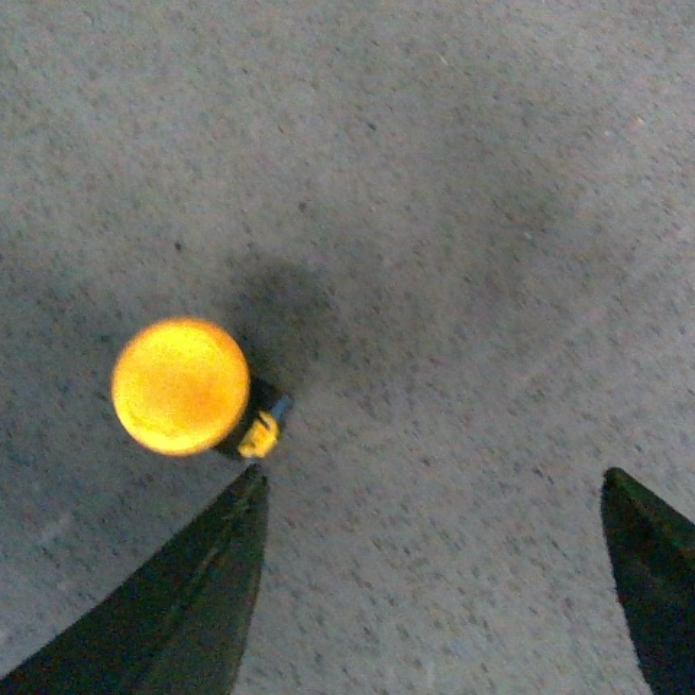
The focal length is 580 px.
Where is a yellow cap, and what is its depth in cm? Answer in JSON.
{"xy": [180, 380], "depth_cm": 15.6}
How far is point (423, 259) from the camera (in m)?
0.239
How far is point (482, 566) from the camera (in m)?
0.210
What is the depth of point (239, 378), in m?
0.157
